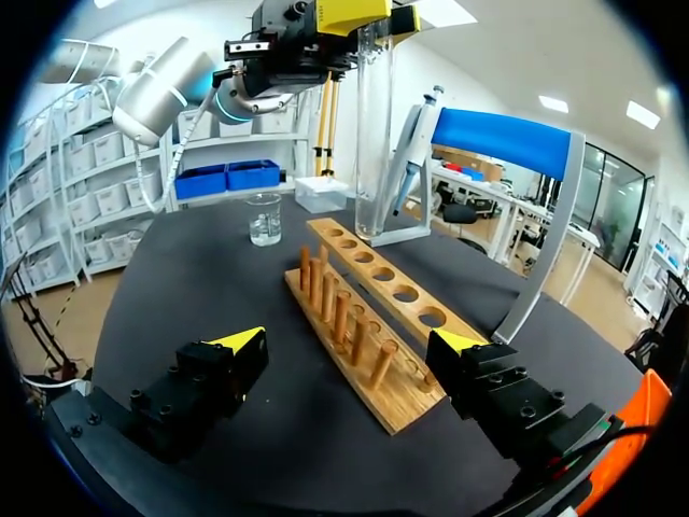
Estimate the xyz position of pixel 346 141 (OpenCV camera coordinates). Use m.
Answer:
(-0.033, -1.262, 2.399)

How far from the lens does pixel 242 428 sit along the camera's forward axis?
128 mm

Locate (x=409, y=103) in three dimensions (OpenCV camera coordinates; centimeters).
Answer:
(83.2, -202.5, 256.4)

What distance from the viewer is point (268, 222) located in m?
0.374

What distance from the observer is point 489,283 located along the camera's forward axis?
33.8 centimetres

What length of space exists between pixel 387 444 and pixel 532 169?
1.054 feet

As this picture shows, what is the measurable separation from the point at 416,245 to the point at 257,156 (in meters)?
2.118

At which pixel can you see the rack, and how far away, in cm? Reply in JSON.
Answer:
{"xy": [367, 324], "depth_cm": 15.9}

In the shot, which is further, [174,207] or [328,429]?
[174,207]

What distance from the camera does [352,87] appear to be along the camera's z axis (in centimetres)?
209.3

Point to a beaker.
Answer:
(264, 218)

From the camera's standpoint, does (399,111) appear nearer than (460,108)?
Yes

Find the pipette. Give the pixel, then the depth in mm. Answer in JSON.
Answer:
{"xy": [413, 147], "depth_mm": 307}

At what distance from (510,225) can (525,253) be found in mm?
1180

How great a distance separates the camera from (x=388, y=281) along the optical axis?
0.609 ft

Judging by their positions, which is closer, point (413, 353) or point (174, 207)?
point (413, 353)

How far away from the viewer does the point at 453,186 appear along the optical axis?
2992mm

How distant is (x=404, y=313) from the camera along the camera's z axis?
15.3cm

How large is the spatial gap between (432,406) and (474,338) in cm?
8.2

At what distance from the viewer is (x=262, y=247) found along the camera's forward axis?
1.277 feet

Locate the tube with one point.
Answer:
(374, 130)
